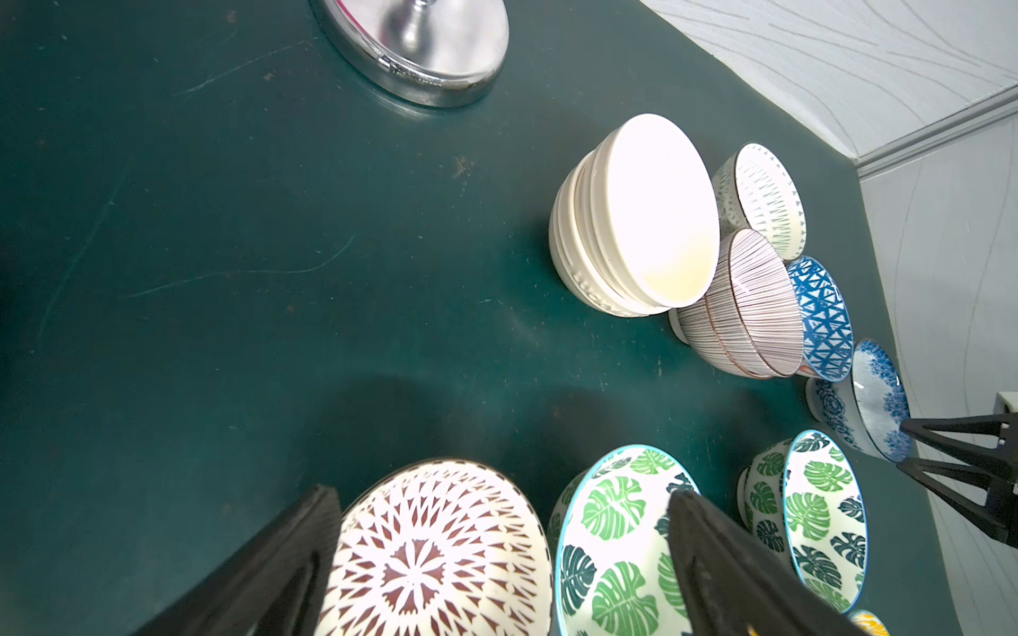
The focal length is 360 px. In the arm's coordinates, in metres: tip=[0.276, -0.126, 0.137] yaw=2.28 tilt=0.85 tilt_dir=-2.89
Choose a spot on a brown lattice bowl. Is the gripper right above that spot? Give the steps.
Brown lattice bowl: at (436, 555)
Going straight down, the gripper lands at: (428, 471)
Offset right in the image ≈ 0.017 m
Offset up in the image ≈ -0.045 m
Image right, in the arm's axes = (cos(yaw), sin(yaw)) = (cos(2.28), sin(2.28)) = (-0.651, 0.759)
Image up, in the arm's axes = (-sin(yaw), cos(yaw)) = (-0.759, -0.651)
Move = offset right × image right + offset up × image up = 0.017 × (-0.651, 0.759) + (-0.045) × (-0.759, -0.651) = (0.023, 0.042) m
New position = tip + move = (0.276, -0.126) + (0.023, 0.042) = (0.299, -0.084) m
Distance to move = √(0.023² + 0.042²) = 0.048 m
Lined up (within 0.02 m)? 0.048 ≥ 0.02, so no
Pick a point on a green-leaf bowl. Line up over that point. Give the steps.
Green-leaf bowl: at (616, 546)
Going straight down, the gripper lands at: (428, 471)
Offset right in the image ≈ 0.144 m
Offset up in the image ≈ -0.058 m
Image right, in the arm's axes = (cos(yaw), sin(yaw)) = (cos(2.28), sin(2.28)) = (-0.651, 0.759)
Image up, in the arm's axes = (-sin(yaw), cos(yaw)) = (-0.759, -0.651)
Move = offset right × image right + offset up × image up = 0.144 × (-0.651, 0.759) + (-0.058) × (-0.759, -0.651) = (-0.050, 0.147) m
New position = tip + move = (0.276, -0.126) + (-0.050, 0.147) = (0.226, 0.021) m
Distance to move = √((-0.050)² + 0.147²) = 0.155 m
Lined up to begin with (within 0.02 m)? 0.155 ≥ 0.02, so no
